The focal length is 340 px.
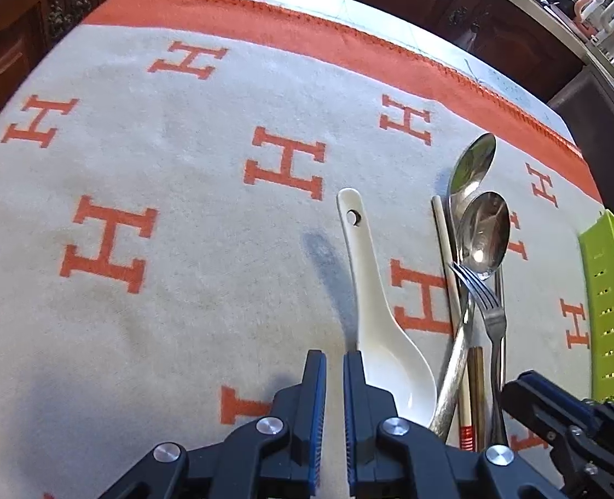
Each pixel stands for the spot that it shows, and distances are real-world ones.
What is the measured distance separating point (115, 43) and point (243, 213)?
197 millimetres

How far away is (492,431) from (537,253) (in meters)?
0.160

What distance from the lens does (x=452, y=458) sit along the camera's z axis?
0.064 meters

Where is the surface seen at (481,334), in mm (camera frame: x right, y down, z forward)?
(109, 53, 186)

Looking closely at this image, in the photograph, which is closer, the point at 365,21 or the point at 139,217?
the point at 139,217

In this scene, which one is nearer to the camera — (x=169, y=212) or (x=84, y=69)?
(x=169, y=212)

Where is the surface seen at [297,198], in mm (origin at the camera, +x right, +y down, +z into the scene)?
(-6, -29, 187)

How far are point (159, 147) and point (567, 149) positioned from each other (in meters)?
0.512

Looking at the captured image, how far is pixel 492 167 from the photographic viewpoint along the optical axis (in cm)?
26.5

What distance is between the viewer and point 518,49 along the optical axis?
0.672m

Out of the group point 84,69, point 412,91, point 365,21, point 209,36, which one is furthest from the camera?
point 365,21

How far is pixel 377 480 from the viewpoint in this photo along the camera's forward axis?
0.061 metres

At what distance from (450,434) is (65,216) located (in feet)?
0.782

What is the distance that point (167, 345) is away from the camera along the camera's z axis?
137mm

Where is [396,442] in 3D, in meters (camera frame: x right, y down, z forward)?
(0.020, 0.046, 0.068)

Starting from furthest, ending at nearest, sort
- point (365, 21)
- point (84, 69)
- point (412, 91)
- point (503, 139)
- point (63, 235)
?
point (365, 21) → point (503, 139) → point (412, 91) → point (84, 69) → point (63, 235)

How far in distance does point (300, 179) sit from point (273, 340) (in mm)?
93

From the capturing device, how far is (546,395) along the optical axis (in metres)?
0.128

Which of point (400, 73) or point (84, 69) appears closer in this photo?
point (84, 69)

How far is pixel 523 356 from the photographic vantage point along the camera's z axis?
0.190 metres

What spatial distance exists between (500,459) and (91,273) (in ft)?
0.567

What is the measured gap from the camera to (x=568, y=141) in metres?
0.391

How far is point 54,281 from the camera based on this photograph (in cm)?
13.0
